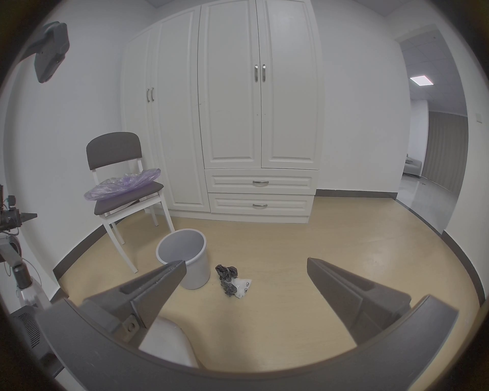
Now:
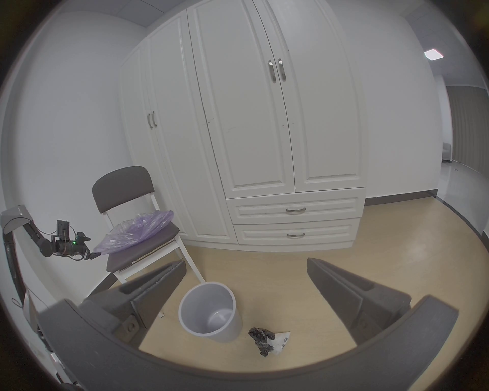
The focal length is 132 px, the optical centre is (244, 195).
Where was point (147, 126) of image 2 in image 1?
[144, 100]
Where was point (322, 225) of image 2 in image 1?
[282, 198]
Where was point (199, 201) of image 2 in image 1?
[180, 170]
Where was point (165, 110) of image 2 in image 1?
[164, 88]
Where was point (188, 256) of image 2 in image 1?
[167, 211]
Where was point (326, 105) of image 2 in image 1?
[292, 103]
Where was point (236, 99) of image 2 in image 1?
[225, 90]
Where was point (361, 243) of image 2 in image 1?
[316, 221]
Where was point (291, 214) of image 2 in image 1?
[257, 186]
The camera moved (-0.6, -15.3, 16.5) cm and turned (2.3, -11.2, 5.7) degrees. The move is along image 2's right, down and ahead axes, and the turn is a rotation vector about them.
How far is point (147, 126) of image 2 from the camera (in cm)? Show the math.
In image 1: (144, 100)
Lens distortion: too large to triangulate
Estimated depth ≈ 72.0 cm
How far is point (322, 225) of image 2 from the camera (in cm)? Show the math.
In image 1: (282, 198)
Lens distortion: too large to triangulate
Estimated depth ≈ 69.5 cm
